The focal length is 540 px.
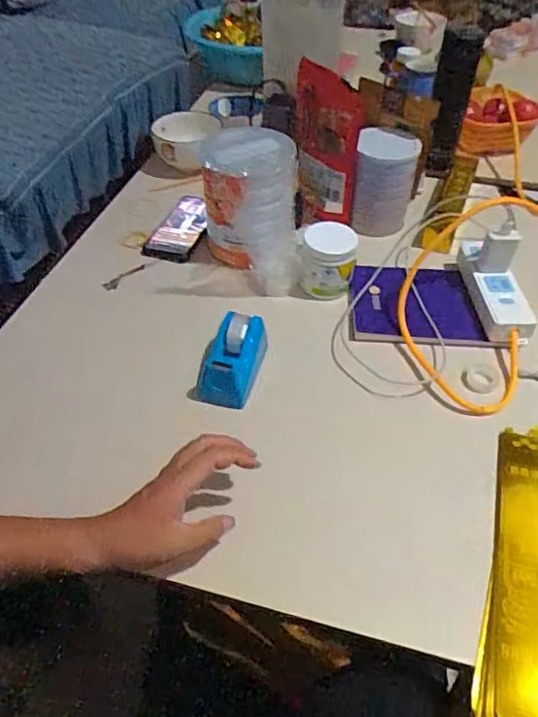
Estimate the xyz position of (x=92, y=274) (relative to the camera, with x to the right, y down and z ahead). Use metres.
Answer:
(-0.255, -0.121, 0.788)

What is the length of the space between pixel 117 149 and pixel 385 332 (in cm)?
112.2

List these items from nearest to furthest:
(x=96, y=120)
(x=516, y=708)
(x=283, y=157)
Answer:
(x=516, y=708)
(x=283, y=157)
(x=96, y=120)

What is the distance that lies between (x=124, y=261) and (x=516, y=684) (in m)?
0.697

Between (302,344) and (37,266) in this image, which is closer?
(302,344)

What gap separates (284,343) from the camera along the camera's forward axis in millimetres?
761

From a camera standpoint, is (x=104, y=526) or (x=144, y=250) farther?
(x=144, y=250)

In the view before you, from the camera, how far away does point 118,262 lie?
0.816 metres

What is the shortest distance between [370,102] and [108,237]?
0.455 metres

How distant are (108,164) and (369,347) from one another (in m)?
1.110

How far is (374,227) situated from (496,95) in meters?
0.459

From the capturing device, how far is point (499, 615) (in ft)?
1.558

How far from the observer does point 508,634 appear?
0.463m

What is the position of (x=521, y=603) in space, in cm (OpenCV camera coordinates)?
(22.2, 21.6, 48.1)

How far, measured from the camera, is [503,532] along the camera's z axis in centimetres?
52.7

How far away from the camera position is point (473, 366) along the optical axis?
2.223ft

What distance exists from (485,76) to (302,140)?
21.43 inches

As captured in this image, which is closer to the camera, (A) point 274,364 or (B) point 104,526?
(B) point 104,526

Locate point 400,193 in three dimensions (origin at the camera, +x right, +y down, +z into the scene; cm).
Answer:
(20.5, -25.6, 84.9)

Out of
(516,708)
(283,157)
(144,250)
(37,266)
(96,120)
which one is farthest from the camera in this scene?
(96,120)

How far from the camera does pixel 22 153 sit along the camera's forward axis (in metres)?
1.368

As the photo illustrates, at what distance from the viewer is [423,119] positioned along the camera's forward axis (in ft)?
2.755

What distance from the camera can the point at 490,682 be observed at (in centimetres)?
43.7
